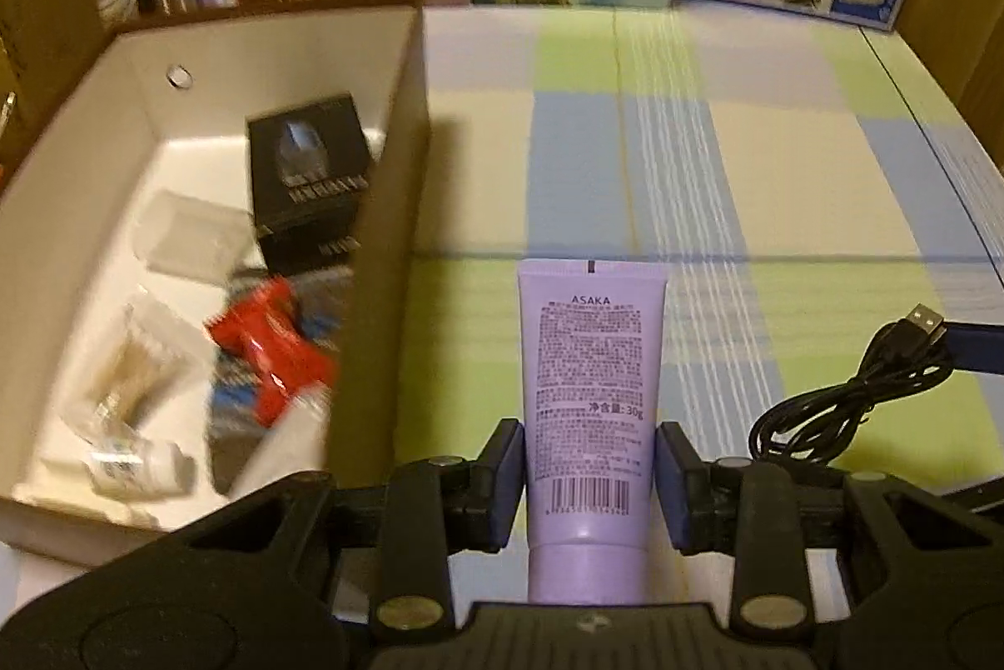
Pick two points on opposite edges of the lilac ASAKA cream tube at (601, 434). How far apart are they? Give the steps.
Physical span ≈ 3.1 cm
Edges: (525, 430), (653, 437)
Span in the image = √((653 - 525)² + (437 - 430)²) = 128 px
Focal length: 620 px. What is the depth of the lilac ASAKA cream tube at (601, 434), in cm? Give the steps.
Depth = focal length × physical span / span in the image = 620 × 3.1 / 128 = 15.0 cm
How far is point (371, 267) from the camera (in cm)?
24.2
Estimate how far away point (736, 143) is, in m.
0.47
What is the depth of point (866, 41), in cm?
61.5
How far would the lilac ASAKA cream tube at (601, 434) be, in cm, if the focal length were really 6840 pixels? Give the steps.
Depth = focal length × physical span / span in the image = 6840 × 3.1 / 128 = 165.7 cm
